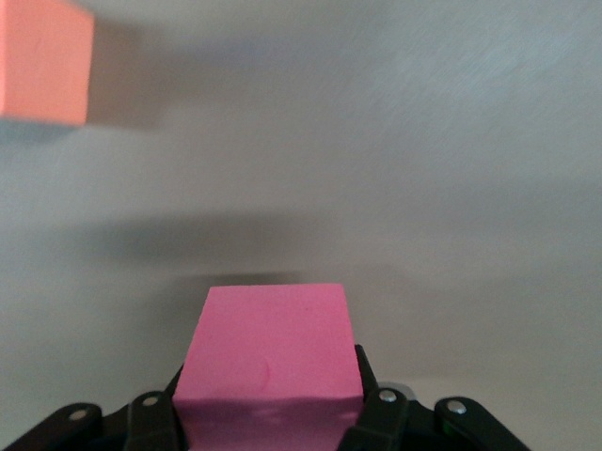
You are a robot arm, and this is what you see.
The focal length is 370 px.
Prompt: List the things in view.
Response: pink block, orange block, black gripper, grey surface

Prompt: Camera-wise, the red block at x=269, y=362 or point x=442, y=33, which is closer?
Response: It looks like the red block at x=269, y=362 is nearer.

Prompt: depth of point x=553, y=416 relative to point x=342, y=22, how much more
Roughly is fine.
Response: It's 2 inches farther away.

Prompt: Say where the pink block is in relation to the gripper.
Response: between the gripper's black fingers

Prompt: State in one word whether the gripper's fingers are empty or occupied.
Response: occupied

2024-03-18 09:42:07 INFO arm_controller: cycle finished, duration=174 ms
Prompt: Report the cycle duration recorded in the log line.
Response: The cycle duration was 174 ms.

